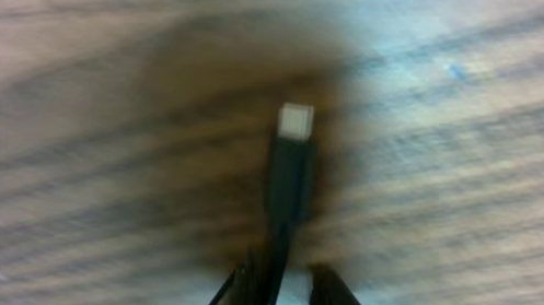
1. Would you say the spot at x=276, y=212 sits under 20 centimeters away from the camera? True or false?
true
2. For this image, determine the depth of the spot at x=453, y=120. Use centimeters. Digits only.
8.6
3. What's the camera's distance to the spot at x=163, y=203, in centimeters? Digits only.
9.4
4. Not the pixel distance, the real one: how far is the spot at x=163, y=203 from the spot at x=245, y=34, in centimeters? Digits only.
4.8
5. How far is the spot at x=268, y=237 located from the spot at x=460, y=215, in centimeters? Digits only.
5.1
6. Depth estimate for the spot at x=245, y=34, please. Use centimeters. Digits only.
8.5
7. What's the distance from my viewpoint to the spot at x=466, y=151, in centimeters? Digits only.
8.7
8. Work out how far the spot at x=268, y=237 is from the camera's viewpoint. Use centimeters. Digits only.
9.4
